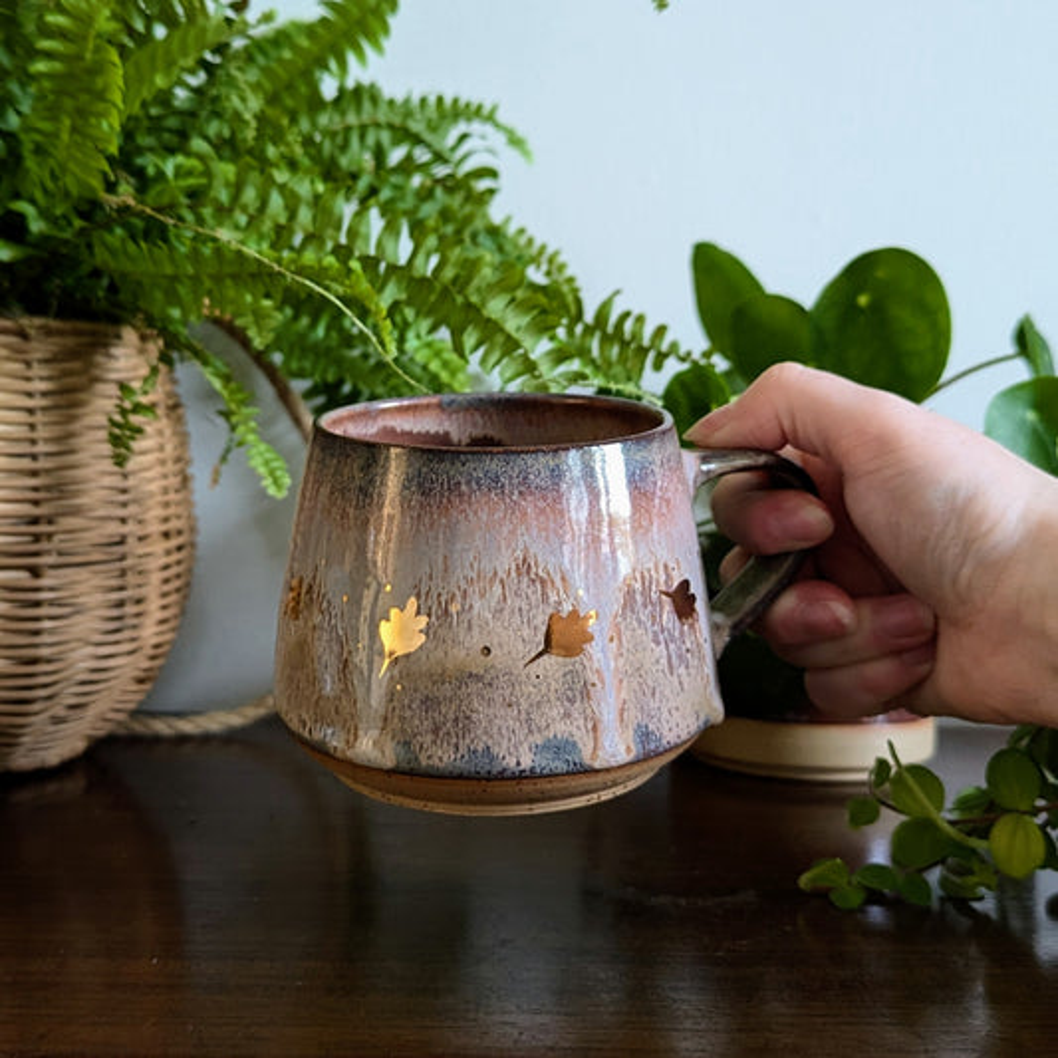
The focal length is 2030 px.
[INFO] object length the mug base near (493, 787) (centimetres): 9.3
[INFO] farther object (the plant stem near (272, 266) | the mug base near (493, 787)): plant stem
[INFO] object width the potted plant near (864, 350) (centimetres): 16.2
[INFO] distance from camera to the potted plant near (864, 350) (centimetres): 61.0
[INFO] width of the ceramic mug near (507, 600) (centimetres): 9.8
